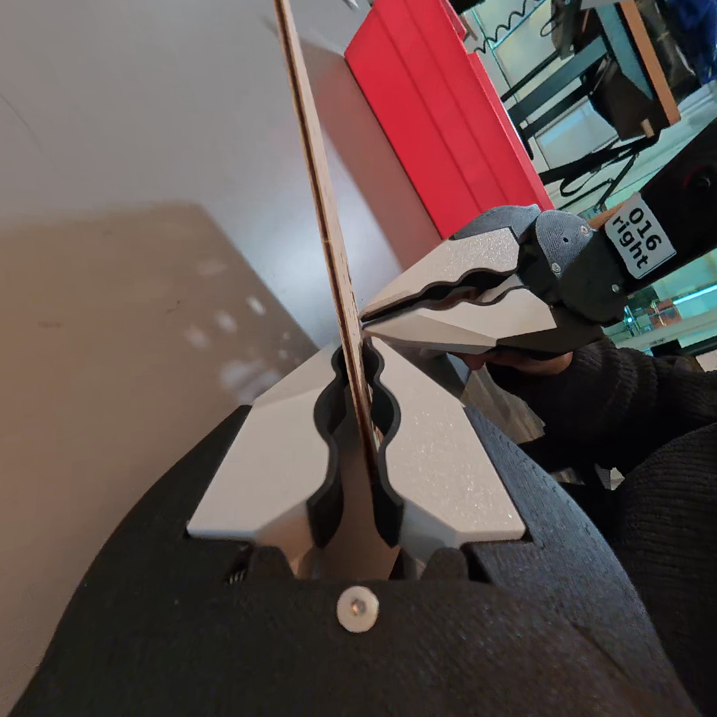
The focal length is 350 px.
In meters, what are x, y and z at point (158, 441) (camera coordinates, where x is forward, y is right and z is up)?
(0.114, -0.065, -0.027)

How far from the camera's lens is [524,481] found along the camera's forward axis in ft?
0.24

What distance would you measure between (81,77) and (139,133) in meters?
0.03

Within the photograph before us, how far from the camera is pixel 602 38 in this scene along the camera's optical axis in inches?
50.40

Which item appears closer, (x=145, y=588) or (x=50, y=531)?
(x=145, y=588)

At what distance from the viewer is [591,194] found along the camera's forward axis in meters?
2.43

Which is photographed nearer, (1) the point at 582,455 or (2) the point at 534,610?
(2) the point at 534,610

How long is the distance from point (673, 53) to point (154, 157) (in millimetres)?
1842

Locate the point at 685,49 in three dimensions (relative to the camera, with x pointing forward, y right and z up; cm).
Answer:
(125.9, 115.4, 108.7)

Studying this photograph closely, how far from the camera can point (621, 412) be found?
294 mm

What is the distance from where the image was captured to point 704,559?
199 mm

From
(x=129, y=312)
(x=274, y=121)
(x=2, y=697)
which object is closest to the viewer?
(x=2, y=697)

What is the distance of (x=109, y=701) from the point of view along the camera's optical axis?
0.134 feet

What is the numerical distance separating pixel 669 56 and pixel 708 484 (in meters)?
1.72

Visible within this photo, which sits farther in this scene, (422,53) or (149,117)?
(422,53)

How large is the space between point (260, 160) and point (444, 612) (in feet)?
0.78

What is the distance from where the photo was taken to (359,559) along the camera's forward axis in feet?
0.50

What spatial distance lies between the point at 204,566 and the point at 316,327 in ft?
0.47

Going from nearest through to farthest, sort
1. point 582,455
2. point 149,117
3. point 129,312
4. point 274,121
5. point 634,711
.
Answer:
point 634,711 → point 129,312 → point 149,117 → point 274,121 → point 582,455

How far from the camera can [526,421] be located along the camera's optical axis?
47.7cm

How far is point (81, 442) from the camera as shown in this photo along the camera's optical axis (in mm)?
100

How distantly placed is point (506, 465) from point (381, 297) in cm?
10.5

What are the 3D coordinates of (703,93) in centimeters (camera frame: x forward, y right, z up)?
(380.9, 370.7, 283.2)
